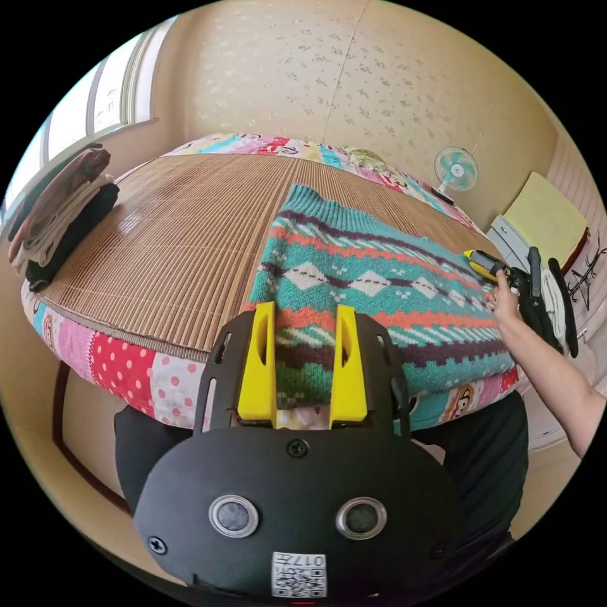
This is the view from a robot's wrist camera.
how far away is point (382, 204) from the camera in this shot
Close to 546 mm.

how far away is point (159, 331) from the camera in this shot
Close to 168 mm.

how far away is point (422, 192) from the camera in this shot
Close to 968 mm.

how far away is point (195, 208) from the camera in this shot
Close to 324 mm.

